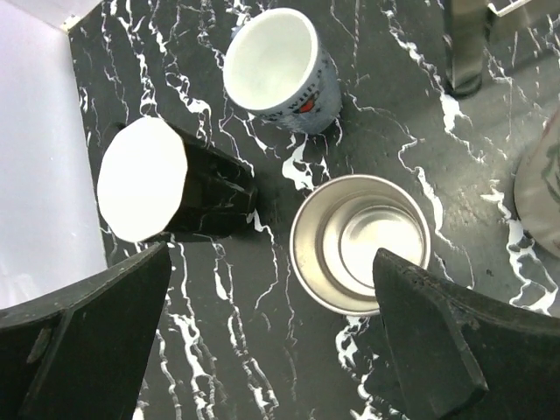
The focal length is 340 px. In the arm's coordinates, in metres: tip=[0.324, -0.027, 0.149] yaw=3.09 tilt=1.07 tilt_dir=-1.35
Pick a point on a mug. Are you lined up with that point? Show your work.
Mug: pixel (278, 67)
Spot straight below the gripper: (349, 257)
Offset right in the picture ~ -0.020 m
Offset up in the picture ~ 0.120 m
Picture right, in the arm's axes = (cos(yaw), sin(yaw)) = (cos(3.09), sin(3.09)) = (-0.999, 0.052)
Picture up, in the arm's axes = (-sin(yaw), cos(yaw)) = (-0.052, -0.999)
Move = offset right * picture right + offset up * picture up = -0.020 * (-0.999, 0.052) + 0.120 * (-0.052, -0.999) = (0.014, -0.121) m
Target = tip + move = (0.324, -0.027) + (0.014, -0.121) = (0.338, -0.148) m
Length of the move = sqrt(0.014**2 + (-0.121)**2) = 0.122 m
Lined up (within 0.02 m)? 0.122 >= 0.02, so no
